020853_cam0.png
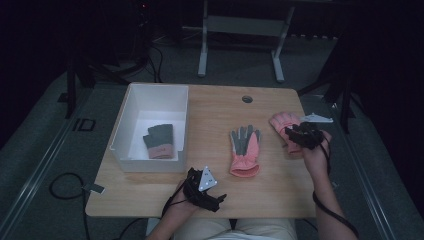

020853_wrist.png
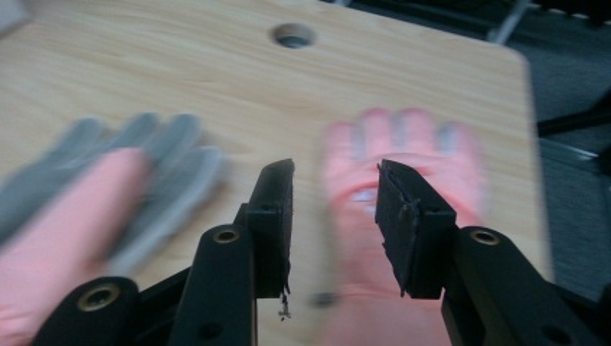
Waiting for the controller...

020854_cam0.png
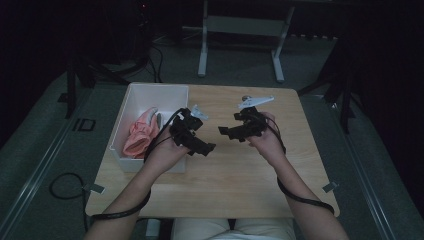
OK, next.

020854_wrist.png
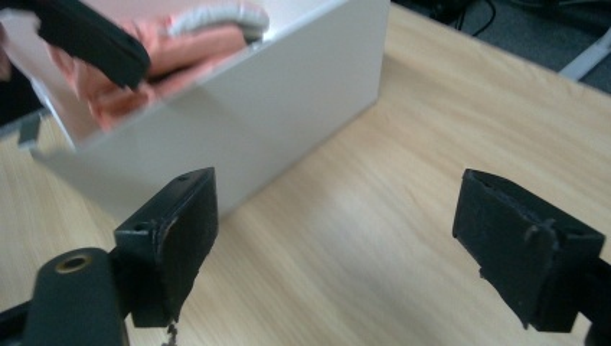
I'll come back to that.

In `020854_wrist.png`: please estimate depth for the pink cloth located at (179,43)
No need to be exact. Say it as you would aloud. Twenty-six centimetres.
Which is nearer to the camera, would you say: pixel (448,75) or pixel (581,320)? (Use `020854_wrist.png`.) Pixel (581,320).
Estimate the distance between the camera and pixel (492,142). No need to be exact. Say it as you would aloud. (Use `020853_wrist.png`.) Twenty-seven centimetres.
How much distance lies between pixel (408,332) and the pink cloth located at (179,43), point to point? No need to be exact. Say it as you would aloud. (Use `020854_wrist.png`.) Twenty-nine centimetres.
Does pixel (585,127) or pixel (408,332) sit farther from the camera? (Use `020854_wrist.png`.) Pixel (585,127).
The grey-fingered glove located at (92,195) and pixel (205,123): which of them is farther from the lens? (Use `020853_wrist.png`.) Pixel (205,123).
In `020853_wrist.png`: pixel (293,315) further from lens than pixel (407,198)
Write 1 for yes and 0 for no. 1
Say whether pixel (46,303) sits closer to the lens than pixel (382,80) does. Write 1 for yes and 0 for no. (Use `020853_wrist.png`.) 1
